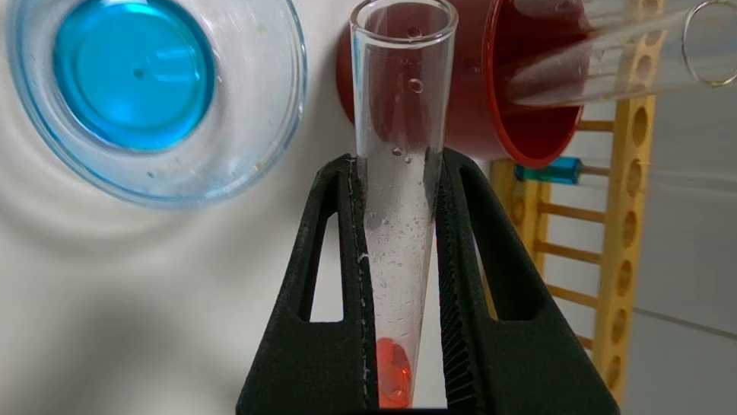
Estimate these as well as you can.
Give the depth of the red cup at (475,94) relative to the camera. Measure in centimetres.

17.4 cm

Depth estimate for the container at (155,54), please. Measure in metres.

0.174 m

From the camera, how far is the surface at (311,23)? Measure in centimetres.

22.2 cm

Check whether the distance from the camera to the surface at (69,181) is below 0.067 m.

No

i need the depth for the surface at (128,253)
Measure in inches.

7.1 in

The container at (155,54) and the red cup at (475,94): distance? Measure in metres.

0.116 m

